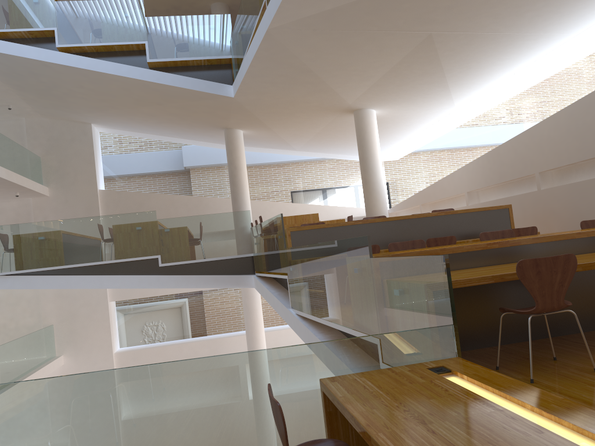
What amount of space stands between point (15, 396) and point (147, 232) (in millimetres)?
6400

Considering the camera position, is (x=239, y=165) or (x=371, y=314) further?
(x=239, y=165)

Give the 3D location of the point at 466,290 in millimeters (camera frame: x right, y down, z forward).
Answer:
(1277, 508, 3898)

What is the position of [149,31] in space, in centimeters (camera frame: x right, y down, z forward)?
(-260, -338, 908)

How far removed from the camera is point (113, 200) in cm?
1305

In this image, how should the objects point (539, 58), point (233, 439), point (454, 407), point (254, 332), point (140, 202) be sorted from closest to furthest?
1. point (454, 407)
2. point (233, 439)
3. point (539, 58)
4. point (254, 332)
5. point (140, 202)

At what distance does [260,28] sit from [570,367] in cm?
515

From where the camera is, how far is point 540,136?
298 inches

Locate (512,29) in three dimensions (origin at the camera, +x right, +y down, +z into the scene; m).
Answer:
(2.67, -2.40, 6.39)

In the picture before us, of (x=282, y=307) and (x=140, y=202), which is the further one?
(x=140, y=202)

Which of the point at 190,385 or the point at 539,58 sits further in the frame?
the point at 539,58

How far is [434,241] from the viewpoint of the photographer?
6180 mm

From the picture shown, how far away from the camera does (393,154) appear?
1372 cm

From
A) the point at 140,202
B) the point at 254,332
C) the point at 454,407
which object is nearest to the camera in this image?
the point at 454,407

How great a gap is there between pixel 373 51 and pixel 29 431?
19.7 ft

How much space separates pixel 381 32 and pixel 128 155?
8.97 metres

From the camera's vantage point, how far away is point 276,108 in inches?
389

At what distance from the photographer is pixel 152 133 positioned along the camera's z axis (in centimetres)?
1339

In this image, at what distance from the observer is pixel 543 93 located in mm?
7571

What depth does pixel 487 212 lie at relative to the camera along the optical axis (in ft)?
23.3

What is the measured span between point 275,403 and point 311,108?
27.6ft

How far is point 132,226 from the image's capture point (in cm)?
877

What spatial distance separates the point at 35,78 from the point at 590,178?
31.6ft
